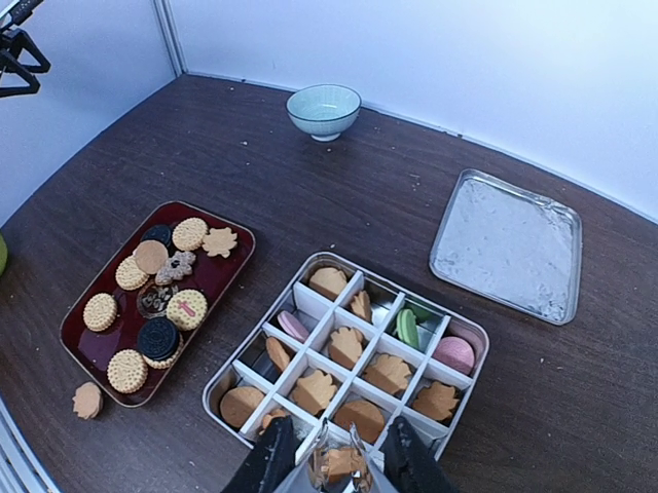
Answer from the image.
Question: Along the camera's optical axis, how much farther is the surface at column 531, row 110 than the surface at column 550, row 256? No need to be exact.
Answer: 7 centimetres

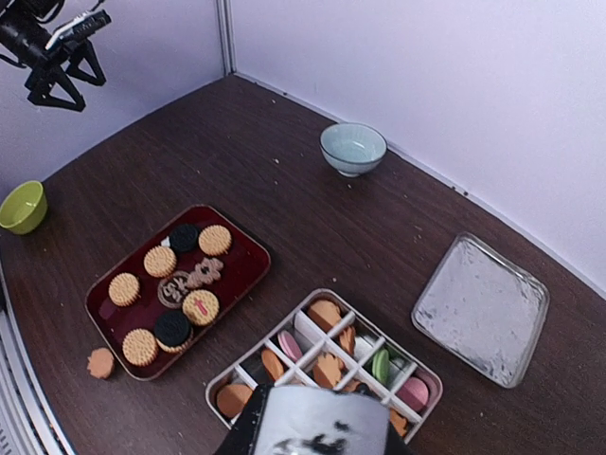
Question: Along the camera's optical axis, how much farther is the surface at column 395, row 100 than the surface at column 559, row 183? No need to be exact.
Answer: 15 centimetres

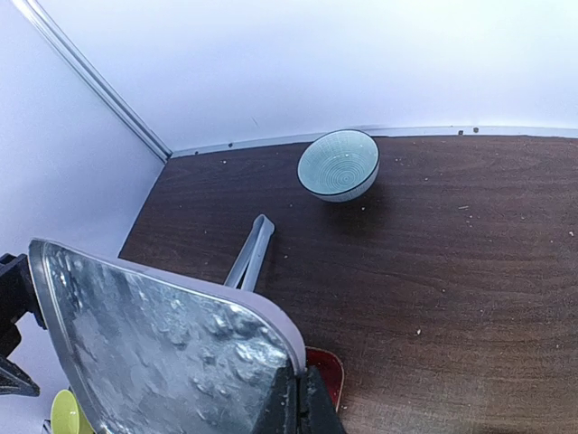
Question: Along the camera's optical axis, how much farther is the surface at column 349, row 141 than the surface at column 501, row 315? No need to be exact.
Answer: 15 centimetres

